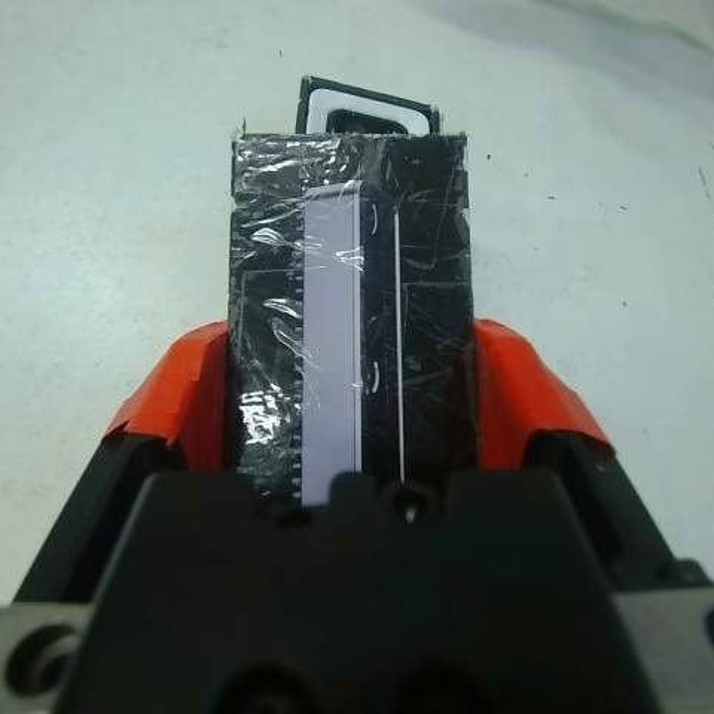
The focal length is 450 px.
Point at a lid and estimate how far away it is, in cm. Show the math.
Position in the image: (351, 298)
Endpoints: (229, 319), (472, 319)
Span in pixels = 472 − 229 = 243 px
Physical span ≈ 5.9 cm
Depth = focal length × physical span / span in pixels = 450 × 5.9 / 243 = 10.9 cm
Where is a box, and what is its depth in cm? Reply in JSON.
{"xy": [363, 109], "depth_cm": 16.8}
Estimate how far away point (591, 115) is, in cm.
21.7
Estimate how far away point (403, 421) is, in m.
0.100
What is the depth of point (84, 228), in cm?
15.5
